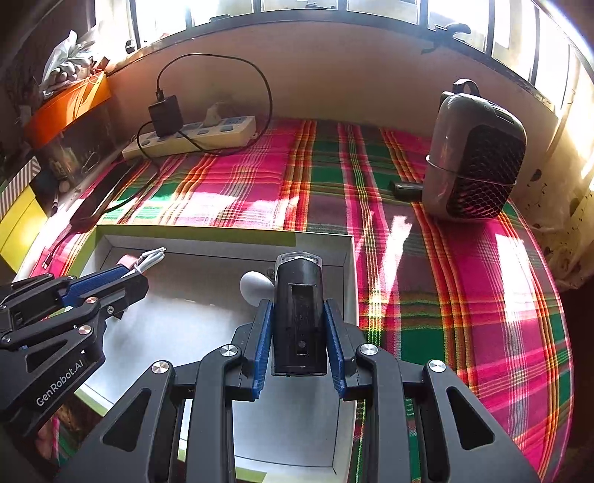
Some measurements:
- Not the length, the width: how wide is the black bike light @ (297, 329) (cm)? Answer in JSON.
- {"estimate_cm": 2.3}
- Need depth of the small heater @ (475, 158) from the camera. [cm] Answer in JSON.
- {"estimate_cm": 13.6}
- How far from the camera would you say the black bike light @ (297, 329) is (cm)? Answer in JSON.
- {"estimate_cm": 10.1}
